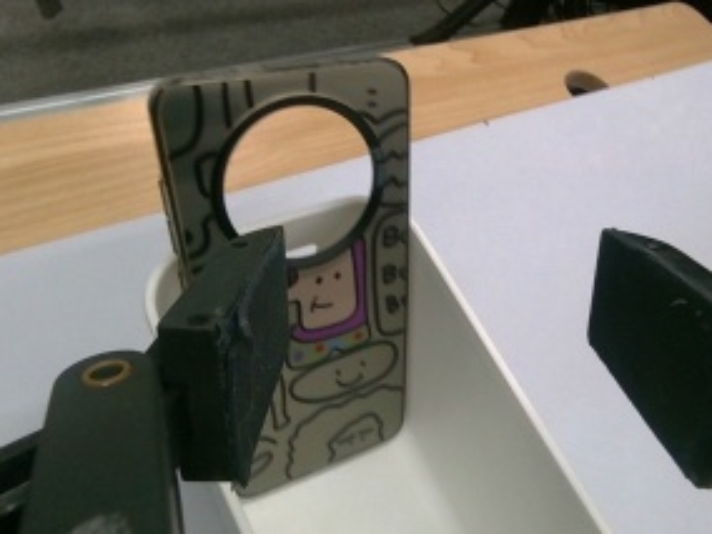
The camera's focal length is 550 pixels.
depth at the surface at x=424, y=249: 7.8 in
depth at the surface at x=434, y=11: 64.5 in
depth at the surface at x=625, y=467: 10.9 in
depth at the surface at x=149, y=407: 2.6 in
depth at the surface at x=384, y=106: 6.8 in
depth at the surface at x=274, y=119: 14.7 in
